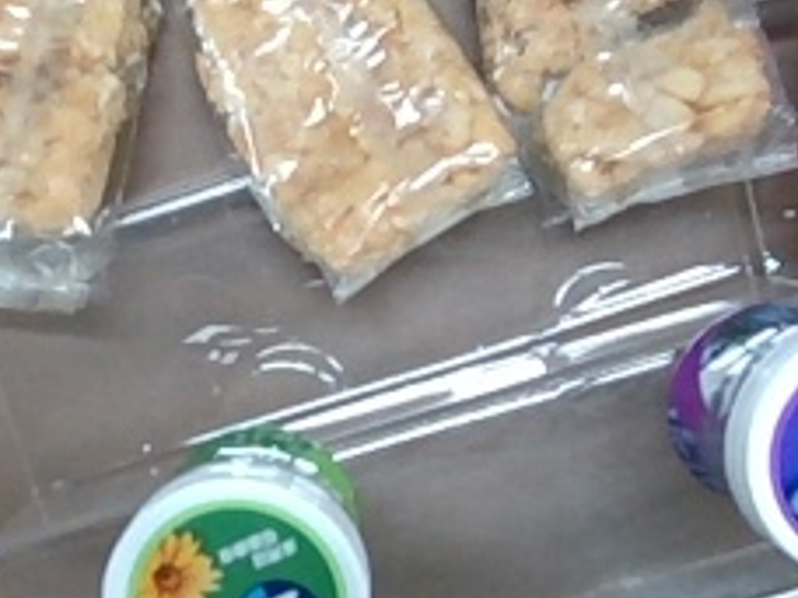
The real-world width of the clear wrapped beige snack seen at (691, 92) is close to 1.6 inches.
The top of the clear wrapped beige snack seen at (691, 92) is 2.4 inches above the table.
